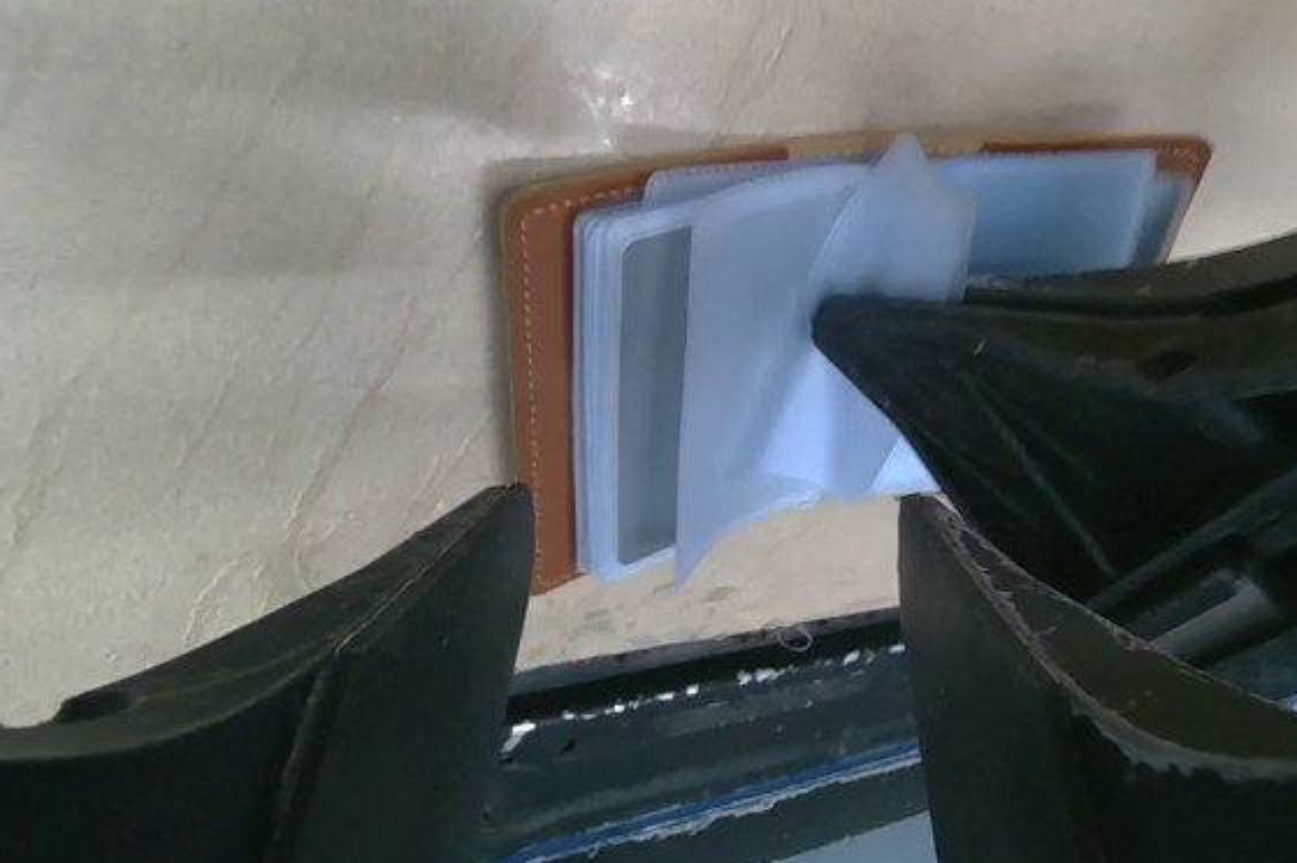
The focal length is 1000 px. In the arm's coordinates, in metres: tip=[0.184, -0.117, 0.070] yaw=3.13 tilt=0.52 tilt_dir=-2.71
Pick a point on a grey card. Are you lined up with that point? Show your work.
Grey card: at (655, 388)
Spot straight below the gripper: (584, 317)
Error right in the picture ≈ 0.013 m
Error up in the picture ≈ -0.021 m
Picture right, in the arm's axes = (cos(yaw), sin(yaw)) = (cos(3.13), sin(3.13)) = (-1.000, 0.012)
Picture up, in the arm's axes = (-sin(yaw), cos(yaw)) = (-0.012, -1.000)
Move = error right * picture right + error up * picture up = 0.013 * (-1.000, 0.012) + (-0.021) * (-0.012, -1.000) = (-0.013, 0.021) m
New position = tip + move = (0.184, -0.117) + (-0.013, 0.021) = (0.171, -0.096) m
Distance to move = sqrt((-0.013)^2 + 0.021^2) = 0.025 m
Lined up (within 0.02 m)? 0.025 >= 0.02, so no
